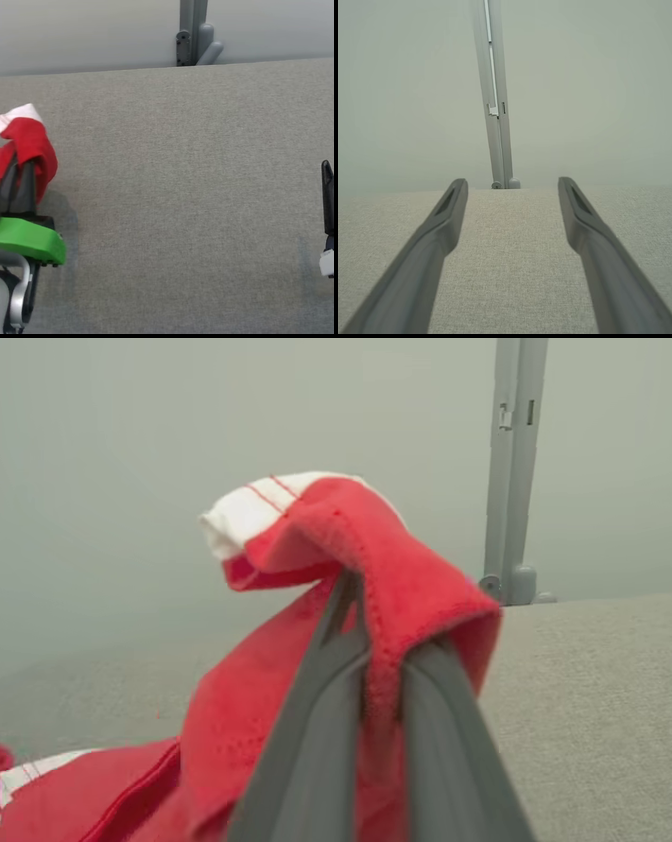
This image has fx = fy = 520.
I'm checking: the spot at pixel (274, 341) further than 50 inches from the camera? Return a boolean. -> False
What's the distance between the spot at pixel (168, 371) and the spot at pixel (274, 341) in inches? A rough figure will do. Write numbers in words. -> Five inches.
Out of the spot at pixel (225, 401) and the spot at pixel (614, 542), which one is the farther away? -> The spot at pixel (614, 542).
